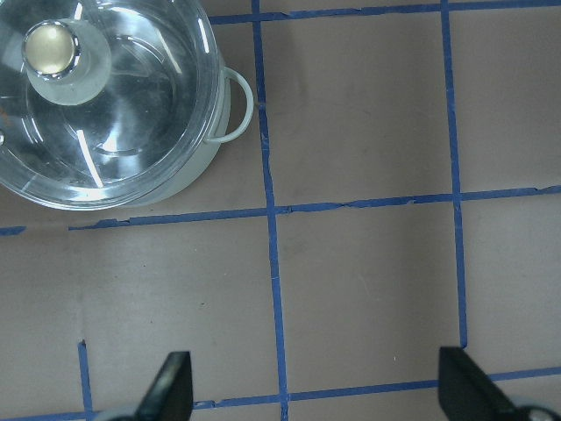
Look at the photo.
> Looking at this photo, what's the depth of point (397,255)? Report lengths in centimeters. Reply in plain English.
Point (397,255) is at a depth of 51.8 cm.
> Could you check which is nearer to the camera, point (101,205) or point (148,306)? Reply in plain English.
Of point (101,205) and point (148,306), the camera is closer to point (101,205).
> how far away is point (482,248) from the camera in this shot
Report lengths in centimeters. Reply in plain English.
Judging by eye, point (482,248) is 52.2 cm from the camera.
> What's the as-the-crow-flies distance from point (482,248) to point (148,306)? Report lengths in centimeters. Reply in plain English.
Point (482,248) and point (148,306) sit about 42.9 cm from each other.
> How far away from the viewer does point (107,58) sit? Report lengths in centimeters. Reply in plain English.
The depth of point (107,58) is 32.8 cm.
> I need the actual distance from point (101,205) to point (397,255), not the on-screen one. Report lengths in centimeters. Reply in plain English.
The segment joining point (101,205) and point (397,255) has a length of 35.0 cm.
